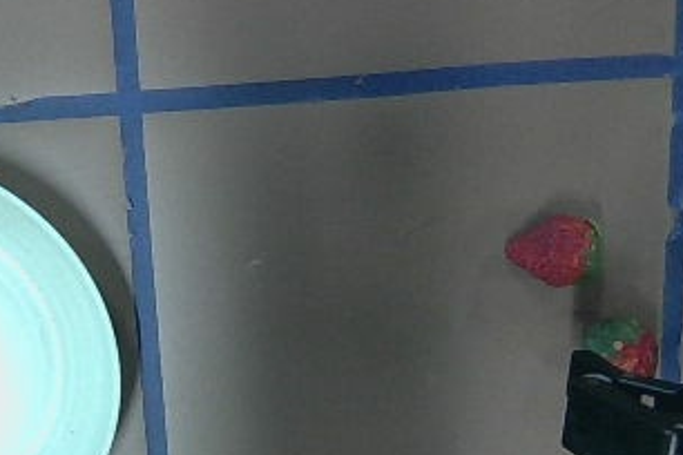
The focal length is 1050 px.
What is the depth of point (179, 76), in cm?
44.4
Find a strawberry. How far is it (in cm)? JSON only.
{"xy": [559, 250], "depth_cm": 43.8}
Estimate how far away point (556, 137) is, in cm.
45.2
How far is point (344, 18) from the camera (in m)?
0.438
